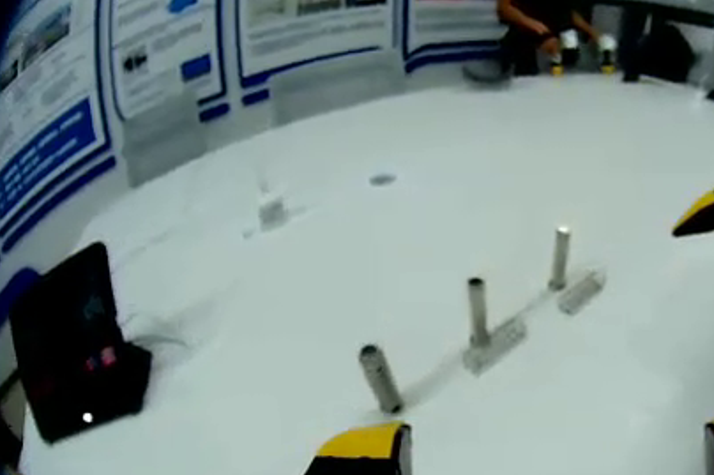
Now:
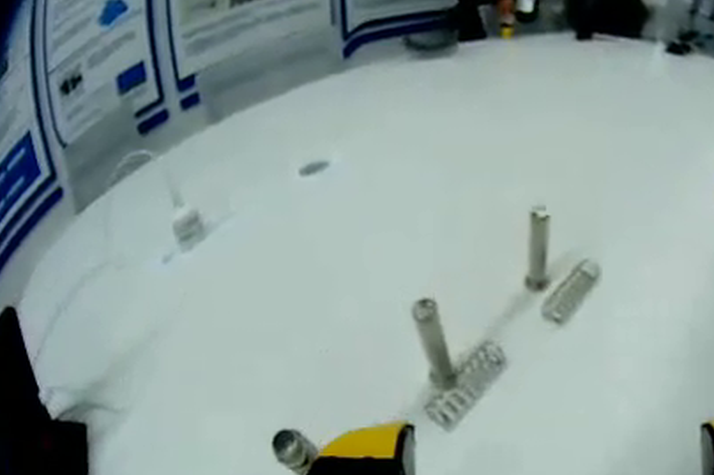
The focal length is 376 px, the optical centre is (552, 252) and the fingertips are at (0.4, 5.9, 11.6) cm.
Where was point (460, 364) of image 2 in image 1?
[494, 330]
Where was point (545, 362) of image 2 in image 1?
[558, 342]
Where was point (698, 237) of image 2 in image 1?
[693, 262]
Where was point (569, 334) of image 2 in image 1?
[578, 324]
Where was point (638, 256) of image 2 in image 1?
[643, 272]
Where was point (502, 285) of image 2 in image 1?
[531, 283]
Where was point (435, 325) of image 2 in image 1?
[480, 299]
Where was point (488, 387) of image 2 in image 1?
[512, 351]
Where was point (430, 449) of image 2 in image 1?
[463, 386]
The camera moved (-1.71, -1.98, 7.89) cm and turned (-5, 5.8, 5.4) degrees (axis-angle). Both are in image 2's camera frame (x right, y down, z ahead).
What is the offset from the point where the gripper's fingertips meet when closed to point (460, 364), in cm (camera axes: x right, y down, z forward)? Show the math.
Same point in image 1: (494, 330)
Lens distortion: small
Without the rotation = (494, 330) rotated by (5, -5.8, -5.4) degrees = (462, 304)
Disparity in y = 304 − 364 = -60 px
Pixels from centre = 304 − 252 = 52 px
Depth = (focal length × move down − pixels from centre × move ahead) / disparity = (376 × (-1.98) − 52 × 7.89) / (-60) = (-744.48 − 410.28) / (-60) = -1154.76 / (-60) = 19.2 cm
Right of the camera ≈ -5.0 cm
Down from the camera ≈ 6.0 cm
From the fingertips = (right, down, depth) − fingertips = (-5.0, 6.0, 19.2) − (0.4, 5.9, 11.6) = (-5.4, 0.1, 7.6) cm
If I closed now, would that point be between the fingertips? no
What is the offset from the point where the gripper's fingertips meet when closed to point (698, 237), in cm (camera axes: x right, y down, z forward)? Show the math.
Same point in image 1: (693, 262)
Lens distortion: small
Without the rotation = (693, 262) rotated by (5, -5.8, -5.4) degrees = (650, 218)
Disparity in x = 650 − 698 = -48 px
Pixels from centre = 650 − 552 = 98 px
Depth = (focal length × move right − pixels from centre × move ahead) / disparity = (376 × (-1.71) − 98 × 7.89) / (-48) = (-642.96 − 773.22) / (-48) = -1416.18 / (-48) = 29.5 cm
Right of the camera ≈ 12.2 cm
Down from the camera ≈ -1.3 cm
From the fingertips = (right, down, depth) − fingertips = (12.2, -1.3, 29.5) − (0.4, 5.9, 11.6) = (11.8, -7.2, 17.9) cm
If I closed now, would that point be between the fingertips? no
